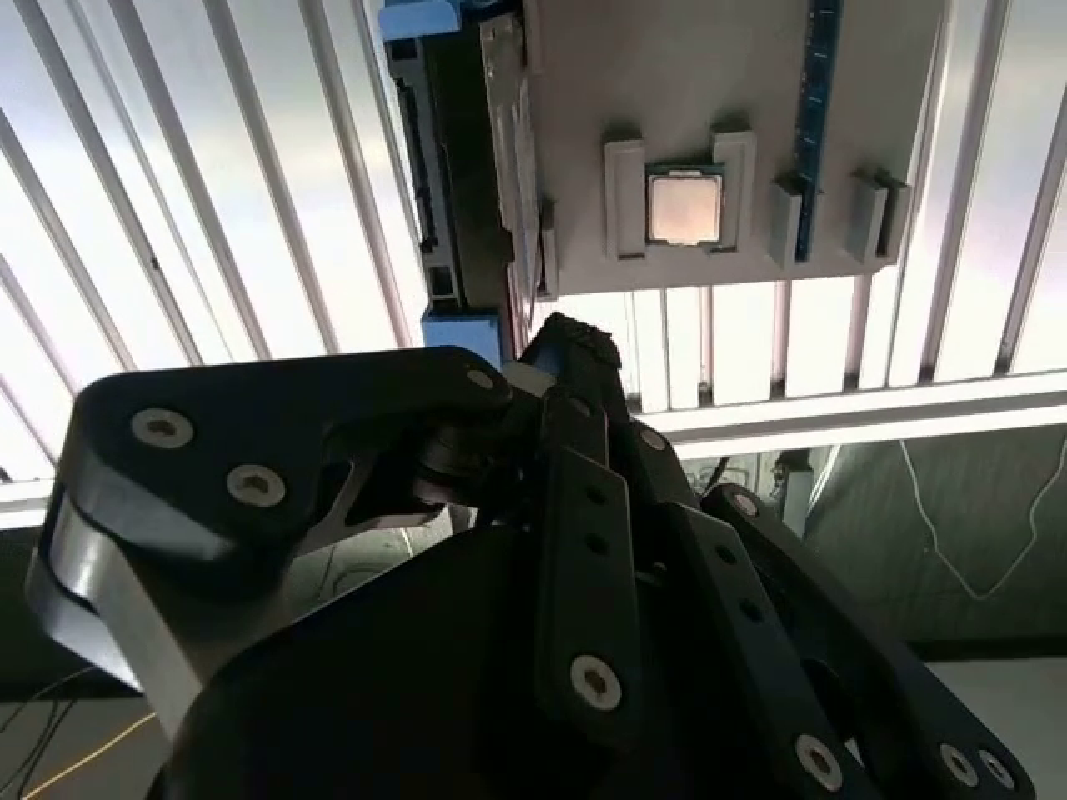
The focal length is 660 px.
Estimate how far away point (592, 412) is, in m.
0.12
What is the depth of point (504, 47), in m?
0.18
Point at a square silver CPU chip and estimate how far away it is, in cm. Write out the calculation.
Pixel: (684, 195)
Opposite edges: (685, 170), (685, 244)
Size in pixels = 244 - 170 = 74 px
True size ≈ 3.2 cm
Distance from the camera = focal length * true size / size in pixels = 660 * 3.2 / 74 = 28.5 cm
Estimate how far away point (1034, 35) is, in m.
0.27
